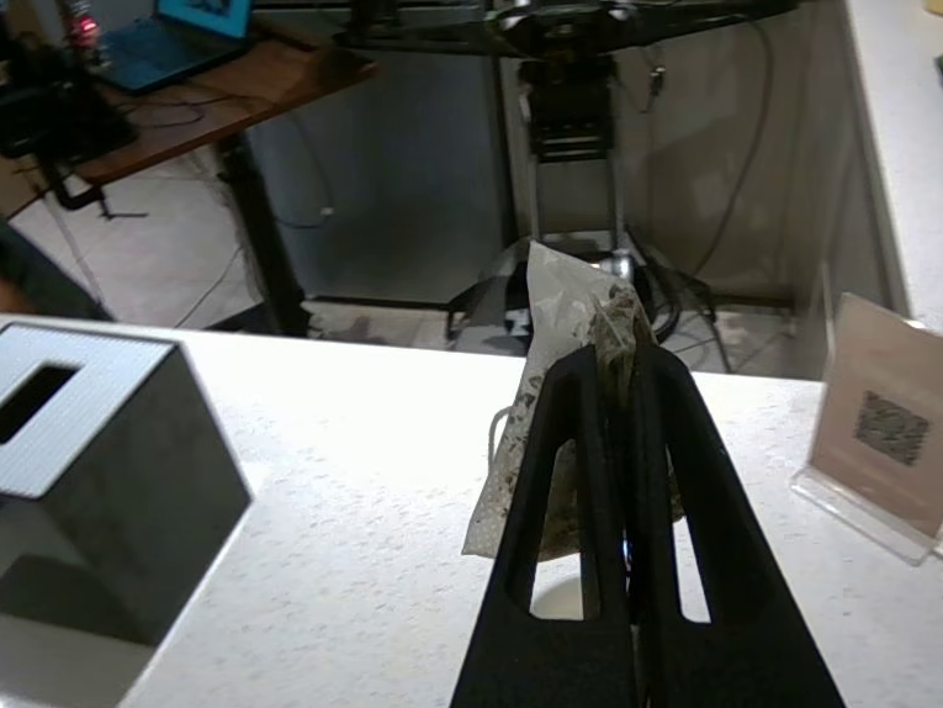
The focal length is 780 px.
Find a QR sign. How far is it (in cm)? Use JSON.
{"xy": [889, 428], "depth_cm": 48.6}
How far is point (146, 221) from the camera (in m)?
2.454
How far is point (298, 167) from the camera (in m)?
1.767
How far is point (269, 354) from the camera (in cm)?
71.2
